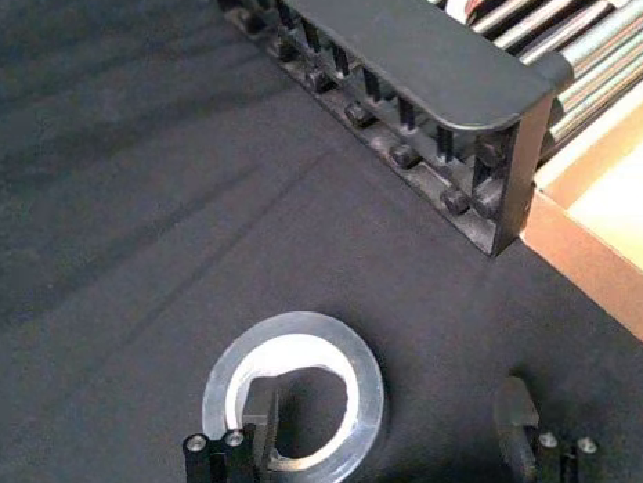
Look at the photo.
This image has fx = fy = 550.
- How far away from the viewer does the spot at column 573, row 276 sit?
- approximately 19.3 centimetres
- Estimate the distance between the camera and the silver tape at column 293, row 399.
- approximately 19.8 centimetres
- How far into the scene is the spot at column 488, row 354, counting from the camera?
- approximately 19.0 centimetres
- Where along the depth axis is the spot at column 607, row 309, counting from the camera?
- approximately 18.6 centimetres
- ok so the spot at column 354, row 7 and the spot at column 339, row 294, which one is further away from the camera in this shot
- the spot at column 339, row 294
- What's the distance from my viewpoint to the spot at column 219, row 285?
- approximately 23.0 centimetres
